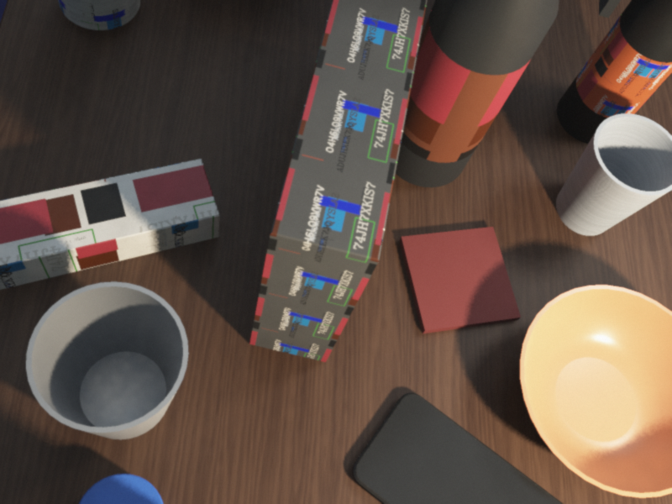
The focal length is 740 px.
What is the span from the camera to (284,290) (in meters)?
0.436

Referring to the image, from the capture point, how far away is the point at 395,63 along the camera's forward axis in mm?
433

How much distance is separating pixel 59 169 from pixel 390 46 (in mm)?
288

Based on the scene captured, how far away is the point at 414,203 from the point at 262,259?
0.452ft

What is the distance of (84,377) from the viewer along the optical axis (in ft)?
1.658

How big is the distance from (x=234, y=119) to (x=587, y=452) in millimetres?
381

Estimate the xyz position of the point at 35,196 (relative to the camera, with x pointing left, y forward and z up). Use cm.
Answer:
(21.2, 52.0, 3.9)

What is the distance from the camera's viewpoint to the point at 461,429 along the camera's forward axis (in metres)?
0.529

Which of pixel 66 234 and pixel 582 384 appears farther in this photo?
pixel 582 384

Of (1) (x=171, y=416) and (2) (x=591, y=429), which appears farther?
(2) (x=591, y=429)

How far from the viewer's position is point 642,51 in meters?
0.564

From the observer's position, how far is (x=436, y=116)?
1.762 feet

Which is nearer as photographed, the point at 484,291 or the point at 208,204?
the point at 208,204

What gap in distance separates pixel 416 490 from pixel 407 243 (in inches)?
7.45

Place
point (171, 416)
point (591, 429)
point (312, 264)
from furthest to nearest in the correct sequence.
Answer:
point (591, 429)
point (171, 416)
point (312, 264)

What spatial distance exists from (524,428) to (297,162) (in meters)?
0.284

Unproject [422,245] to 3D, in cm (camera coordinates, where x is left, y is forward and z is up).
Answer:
(-6.9, 58.8, 0.5)

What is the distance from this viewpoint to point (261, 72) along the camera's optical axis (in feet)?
2.110

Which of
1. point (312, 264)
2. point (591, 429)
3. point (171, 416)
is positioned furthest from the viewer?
point (591, 429)

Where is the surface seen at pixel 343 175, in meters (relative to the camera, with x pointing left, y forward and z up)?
(-0.004, 0.395, 0.041)

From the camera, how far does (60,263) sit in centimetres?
52.0

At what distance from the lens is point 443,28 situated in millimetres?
477

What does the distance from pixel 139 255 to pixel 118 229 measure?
0.038 m
